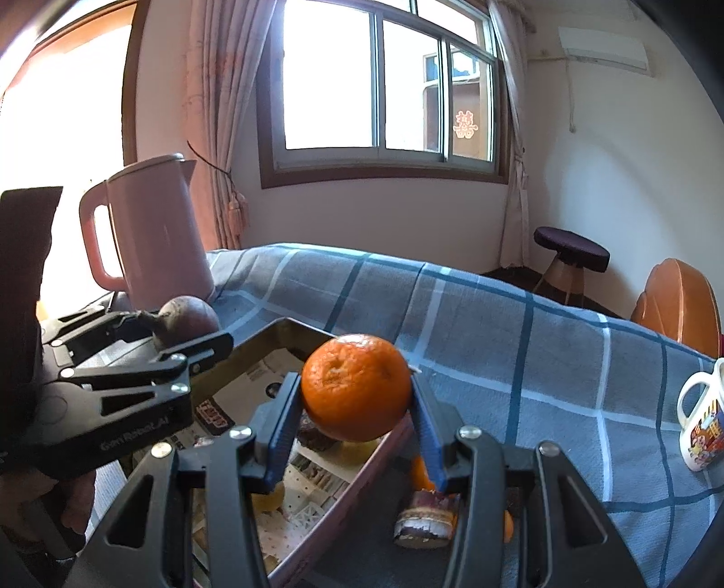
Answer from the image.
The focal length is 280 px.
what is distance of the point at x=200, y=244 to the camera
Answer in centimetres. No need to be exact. ~35 centimeters.
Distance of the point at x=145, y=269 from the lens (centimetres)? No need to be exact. ~29 centimeters.
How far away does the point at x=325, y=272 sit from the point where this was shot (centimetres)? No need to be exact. ~35 centimeters.
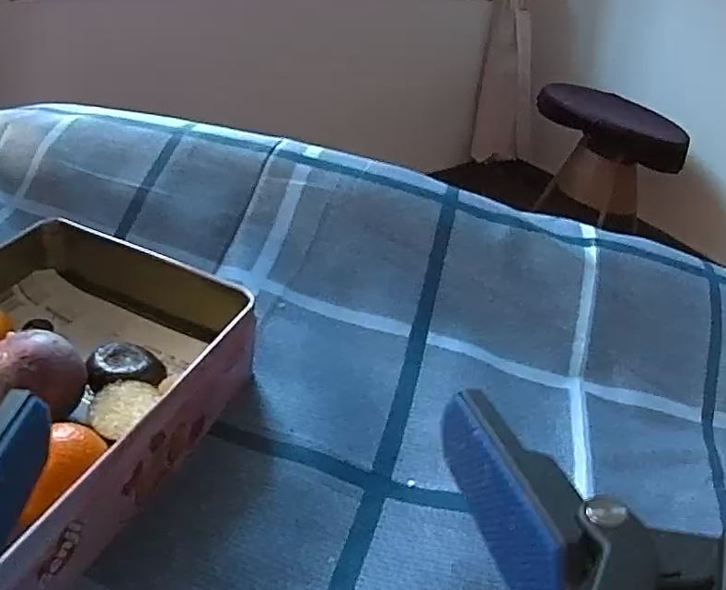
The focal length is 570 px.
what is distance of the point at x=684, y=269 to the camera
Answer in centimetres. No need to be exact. ~35 centimeters.
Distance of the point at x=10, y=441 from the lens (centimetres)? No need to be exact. ~9 centimeters.
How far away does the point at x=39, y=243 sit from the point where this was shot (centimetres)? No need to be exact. ~30 centimeters.
